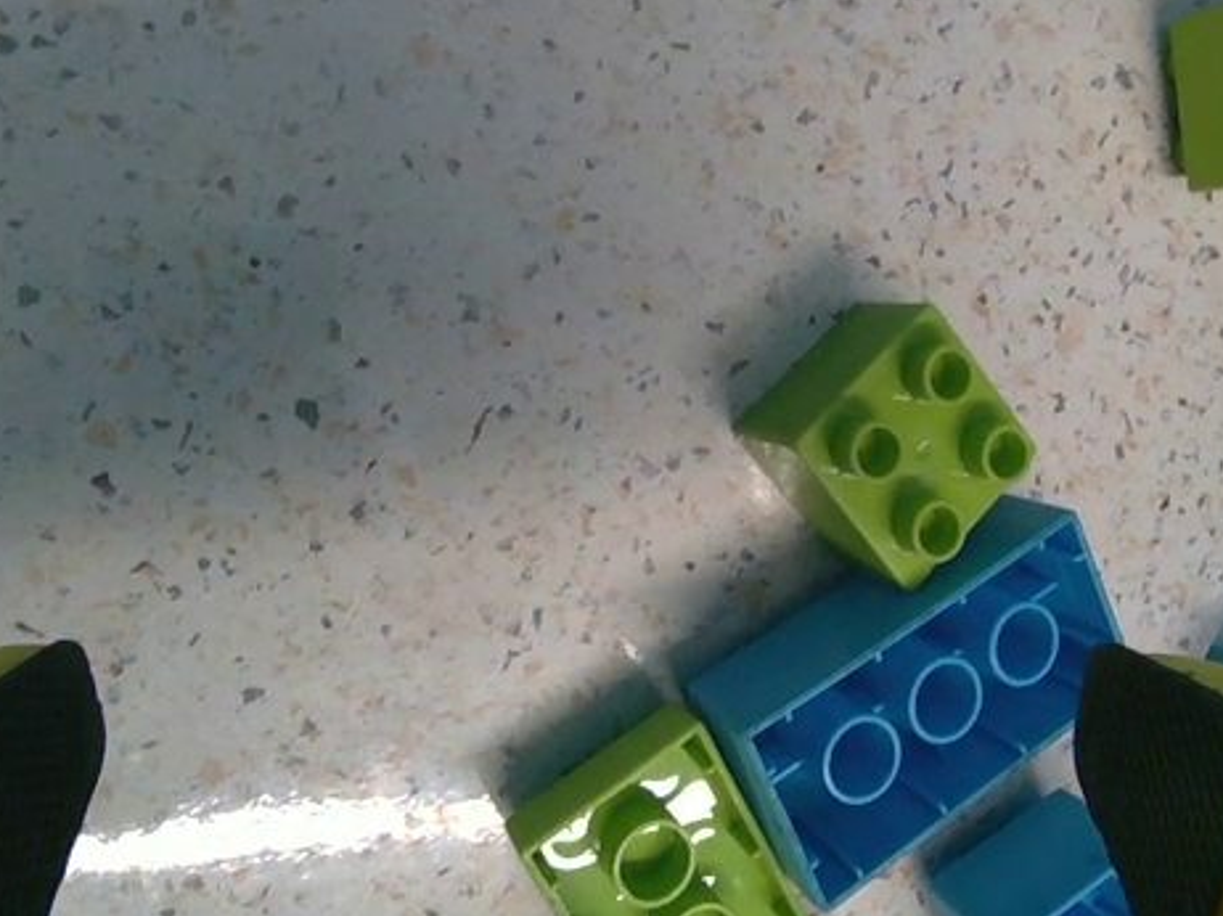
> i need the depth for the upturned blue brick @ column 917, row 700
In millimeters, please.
158 mm, roughly.
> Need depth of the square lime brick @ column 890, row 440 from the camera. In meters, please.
The depth is 0.147 m.
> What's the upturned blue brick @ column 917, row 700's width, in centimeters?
About 3.6 cm across.
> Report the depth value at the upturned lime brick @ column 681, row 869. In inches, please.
About 6.0 in.
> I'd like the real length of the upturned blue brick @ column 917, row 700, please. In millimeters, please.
65 mm end to end.
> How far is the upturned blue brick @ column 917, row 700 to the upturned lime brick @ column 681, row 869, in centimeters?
~4.4 cm
